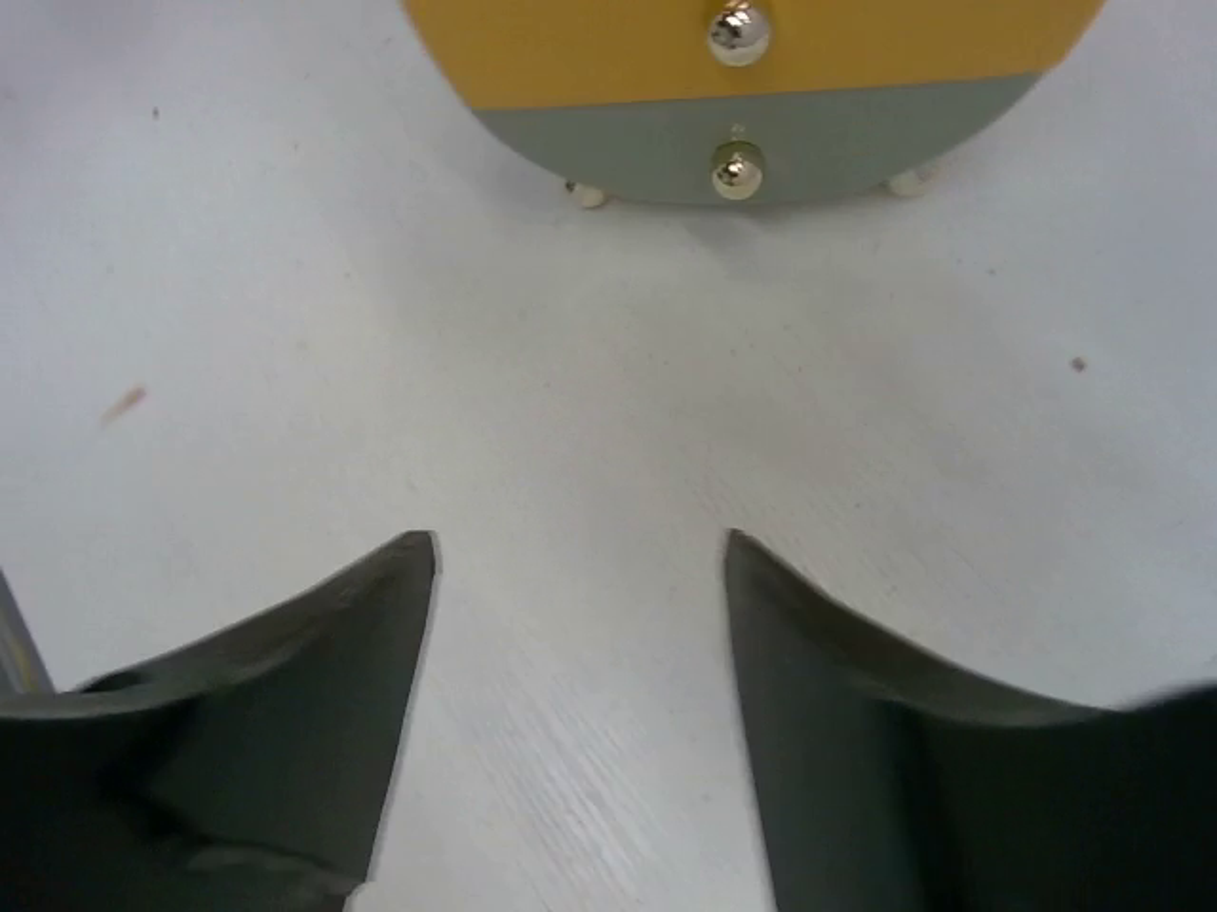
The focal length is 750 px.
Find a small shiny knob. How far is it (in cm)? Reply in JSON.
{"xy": [736, 171], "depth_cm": 30.3}
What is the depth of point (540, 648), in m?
0.334
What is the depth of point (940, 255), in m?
0.342
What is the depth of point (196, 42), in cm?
45.9
